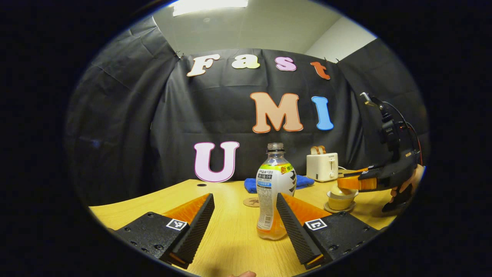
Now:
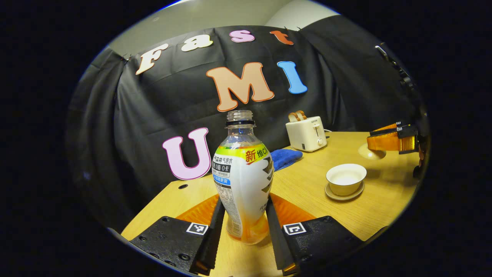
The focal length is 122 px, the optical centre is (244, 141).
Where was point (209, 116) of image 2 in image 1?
[243, 133]
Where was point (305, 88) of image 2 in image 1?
[331, 126]
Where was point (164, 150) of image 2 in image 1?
[194, 151]
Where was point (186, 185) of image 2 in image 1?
[204, 185]
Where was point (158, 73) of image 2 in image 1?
[207, 81]
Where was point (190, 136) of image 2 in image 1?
[221, 145]
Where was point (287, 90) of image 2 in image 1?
[315, 125]
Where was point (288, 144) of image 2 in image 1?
[304, 173]
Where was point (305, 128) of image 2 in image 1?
[322, 161]
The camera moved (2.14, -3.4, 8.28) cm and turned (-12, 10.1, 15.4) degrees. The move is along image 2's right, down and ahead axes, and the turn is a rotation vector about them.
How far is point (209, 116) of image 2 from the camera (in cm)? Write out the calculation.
Match in image 1: (243, 133)
Lens distortion: small
Corrected for the turn = (243, 133) rotated by (12, -10.1, -15.4) degrees = (215, 110)
Shift in x = 215 - 209 = 6 px, too small to triangulate
Depth by eye ≈ 61.4 cm
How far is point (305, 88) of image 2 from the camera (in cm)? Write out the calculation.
Match in image 1: (331, 126)
Lens distortion: too large to triangulate
Depth by eye ≈ 66.5 cm
